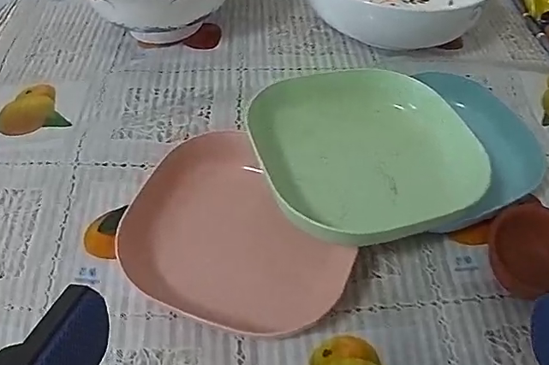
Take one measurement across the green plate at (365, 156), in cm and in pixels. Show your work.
Physical span ≈ 13.5 cm
Edge pixels: (268, 181), (462, 123)
Apparent span = √((462 - 268)² + (181 - 123)²) = 202 px
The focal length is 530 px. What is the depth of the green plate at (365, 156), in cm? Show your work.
Depth = focal length · physical span / apparent span = 530 · 13.5 / 202 = 35.4 cm
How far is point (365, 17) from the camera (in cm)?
44.6
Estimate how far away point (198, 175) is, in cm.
35.9
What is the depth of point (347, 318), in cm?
30.3
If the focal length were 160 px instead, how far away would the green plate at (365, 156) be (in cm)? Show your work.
Depth = focal length · physical span / apparent span = 160 · 13.5 / 202 = 10.7 cm
